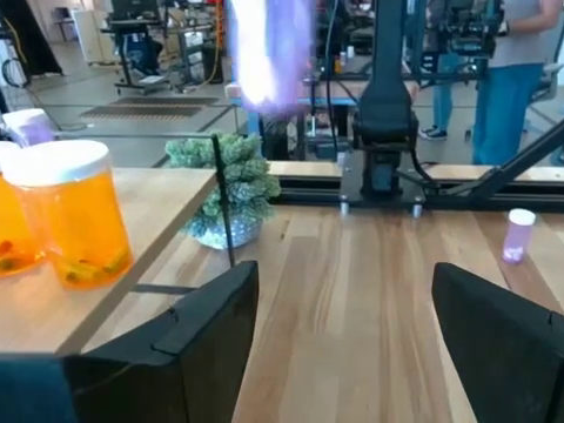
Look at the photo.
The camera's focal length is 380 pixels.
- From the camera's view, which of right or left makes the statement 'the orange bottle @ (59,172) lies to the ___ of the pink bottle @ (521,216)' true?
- left
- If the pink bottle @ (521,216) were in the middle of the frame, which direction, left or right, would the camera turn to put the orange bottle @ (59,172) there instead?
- left
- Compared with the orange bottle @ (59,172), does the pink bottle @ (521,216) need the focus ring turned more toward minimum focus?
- no
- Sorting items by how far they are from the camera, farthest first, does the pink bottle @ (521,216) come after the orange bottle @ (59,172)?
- no
